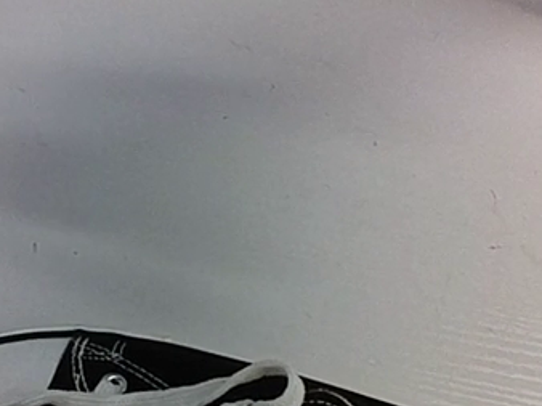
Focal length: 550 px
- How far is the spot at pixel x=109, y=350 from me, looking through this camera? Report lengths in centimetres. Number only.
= 19.5
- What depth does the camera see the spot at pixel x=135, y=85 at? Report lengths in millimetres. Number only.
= 351
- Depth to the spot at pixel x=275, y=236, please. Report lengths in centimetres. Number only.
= 26.9
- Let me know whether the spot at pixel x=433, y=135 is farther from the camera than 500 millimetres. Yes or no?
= no
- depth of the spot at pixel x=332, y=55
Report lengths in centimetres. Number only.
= 36.8
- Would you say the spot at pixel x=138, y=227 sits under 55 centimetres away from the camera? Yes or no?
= yes
